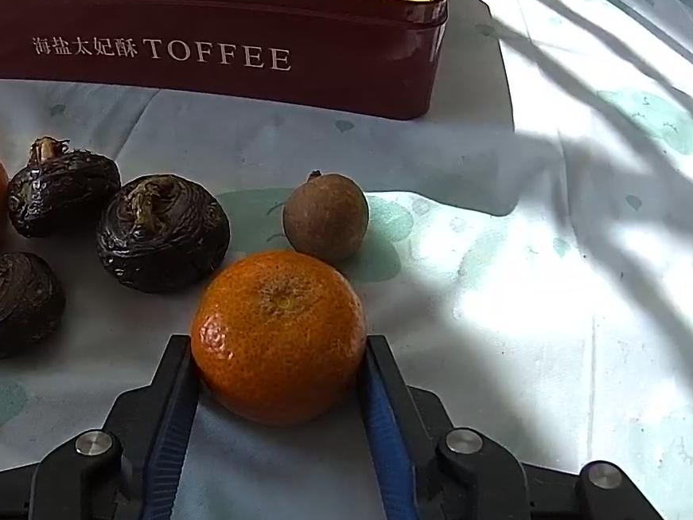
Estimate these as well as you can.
Set the gripper width for the mandarin near 279,334: how wide is it? Use inches. Leave out the unit.
1.5
What's the camera's distance to the mandarin near 279,334? Use inches. Leave out the unit.
3.9
Give the depth of the open red TOFFEE tin near 200,55 relative to the camera. Use inches. Leave out the unit.
7.2
